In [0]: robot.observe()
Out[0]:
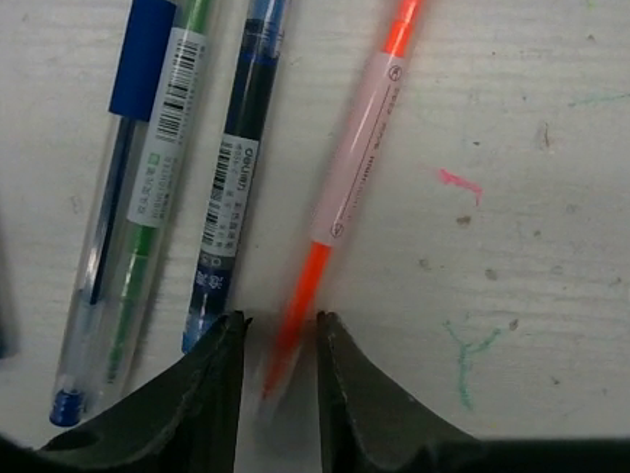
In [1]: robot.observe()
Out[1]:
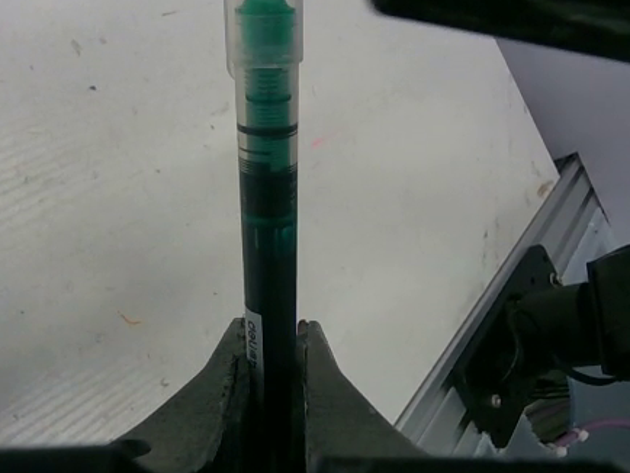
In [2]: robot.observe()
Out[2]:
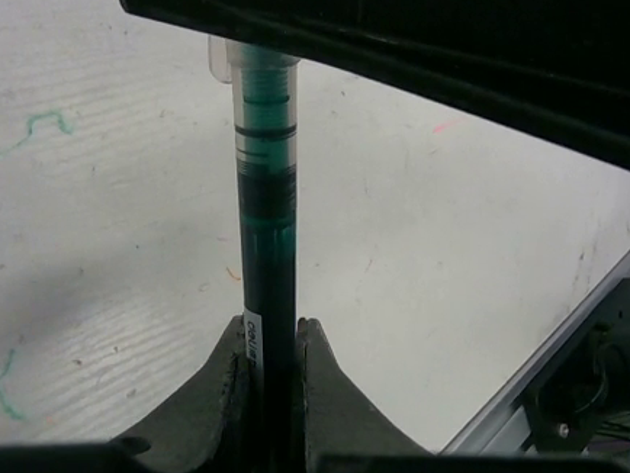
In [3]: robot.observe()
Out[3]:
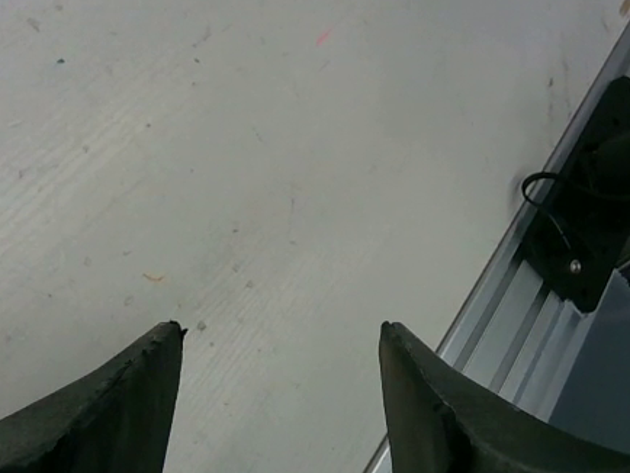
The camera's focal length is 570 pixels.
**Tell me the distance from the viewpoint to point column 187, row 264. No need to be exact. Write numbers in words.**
Two hundred seventy-three millimetres

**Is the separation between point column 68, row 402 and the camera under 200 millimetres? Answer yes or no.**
Yes

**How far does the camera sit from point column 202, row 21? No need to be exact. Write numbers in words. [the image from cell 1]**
Three hundred twenty-three millimetres

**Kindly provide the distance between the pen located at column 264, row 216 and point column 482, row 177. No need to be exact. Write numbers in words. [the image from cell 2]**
Three hundred six millimetres

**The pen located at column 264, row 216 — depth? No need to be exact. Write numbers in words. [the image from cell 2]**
Ninety-four millimetres

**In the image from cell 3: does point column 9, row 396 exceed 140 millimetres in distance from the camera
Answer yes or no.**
Yes

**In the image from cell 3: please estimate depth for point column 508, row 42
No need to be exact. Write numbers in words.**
Four hundred eleven millimetres

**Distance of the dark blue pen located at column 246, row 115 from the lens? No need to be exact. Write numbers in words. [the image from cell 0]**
One hundred thirty-eight millimetres

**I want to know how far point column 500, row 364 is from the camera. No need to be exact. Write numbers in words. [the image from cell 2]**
Three hundred sixty-nine millimetres

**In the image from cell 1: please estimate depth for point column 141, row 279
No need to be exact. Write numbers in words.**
Two hundred fifty-nine millimetres

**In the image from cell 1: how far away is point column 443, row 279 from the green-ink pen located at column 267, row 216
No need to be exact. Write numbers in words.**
Three hundred forty-nine millimetres

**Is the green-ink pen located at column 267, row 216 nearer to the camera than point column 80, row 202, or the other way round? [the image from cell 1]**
The green-ink pen located at column 267, row 216

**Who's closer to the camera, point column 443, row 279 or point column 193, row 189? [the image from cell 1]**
Point column 193, row 189

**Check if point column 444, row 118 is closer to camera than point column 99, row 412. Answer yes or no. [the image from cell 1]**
No

